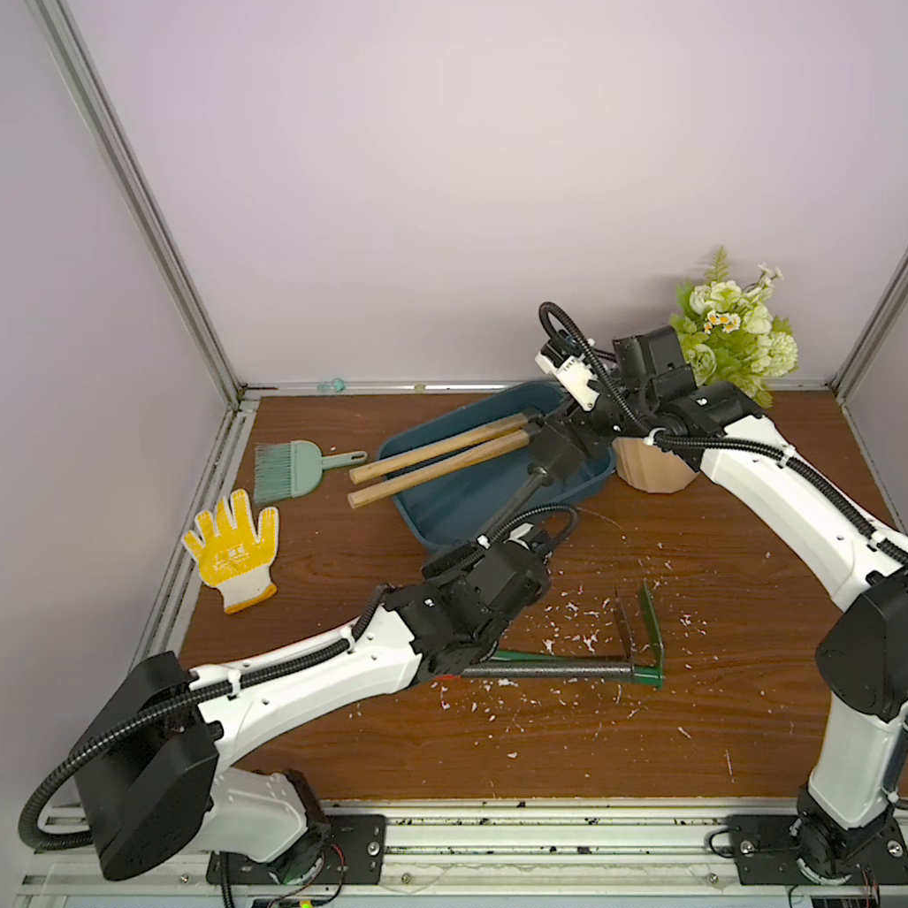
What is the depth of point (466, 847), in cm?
76.5
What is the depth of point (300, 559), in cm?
100.9
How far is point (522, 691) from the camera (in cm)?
86.9
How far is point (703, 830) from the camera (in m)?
0.768
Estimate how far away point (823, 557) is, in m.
0.516
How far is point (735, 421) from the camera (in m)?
0.592
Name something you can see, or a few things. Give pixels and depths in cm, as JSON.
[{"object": "aluminium front rail frame", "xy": [437, 853], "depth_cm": 76.5}, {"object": "yellow white work glove", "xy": [236, 559], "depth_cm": 100.4}]
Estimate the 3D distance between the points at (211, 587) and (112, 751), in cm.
56.3
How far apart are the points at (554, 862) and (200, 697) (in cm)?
51.3
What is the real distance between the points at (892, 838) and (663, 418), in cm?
58.3
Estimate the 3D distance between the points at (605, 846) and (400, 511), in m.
0.513
